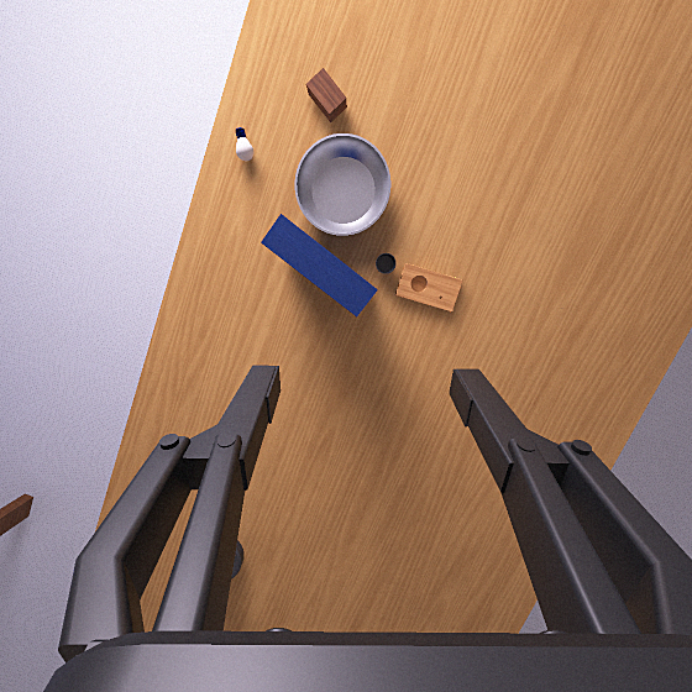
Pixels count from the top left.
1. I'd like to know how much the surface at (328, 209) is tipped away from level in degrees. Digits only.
1
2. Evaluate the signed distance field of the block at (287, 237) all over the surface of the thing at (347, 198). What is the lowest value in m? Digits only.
0.02
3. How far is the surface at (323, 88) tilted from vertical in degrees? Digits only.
90
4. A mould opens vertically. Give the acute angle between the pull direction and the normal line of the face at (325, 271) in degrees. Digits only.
0
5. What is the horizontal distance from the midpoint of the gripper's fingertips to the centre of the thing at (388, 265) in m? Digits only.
0.08
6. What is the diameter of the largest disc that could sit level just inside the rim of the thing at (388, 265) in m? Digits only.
0.03
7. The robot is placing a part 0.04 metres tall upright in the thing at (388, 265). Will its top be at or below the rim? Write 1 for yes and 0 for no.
0
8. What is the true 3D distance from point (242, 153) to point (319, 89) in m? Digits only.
0.14
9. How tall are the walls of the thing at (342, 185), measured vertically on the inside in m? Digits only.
0.03
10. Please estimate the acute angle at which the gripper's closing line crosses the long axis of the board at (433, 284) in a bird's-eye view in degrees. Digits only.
15
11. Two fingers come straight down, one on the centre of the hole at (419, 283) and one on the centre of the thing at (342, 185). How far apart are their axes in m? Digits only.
0.18
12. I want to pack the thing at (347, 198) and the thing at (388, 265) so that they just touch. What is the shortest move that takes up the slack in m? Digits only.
0.04
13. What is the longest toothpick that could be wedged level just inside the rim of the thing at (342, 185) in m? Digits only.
0.13
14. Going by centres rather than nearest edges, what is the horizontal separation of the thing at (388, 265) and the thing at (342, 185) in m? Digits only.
0.13
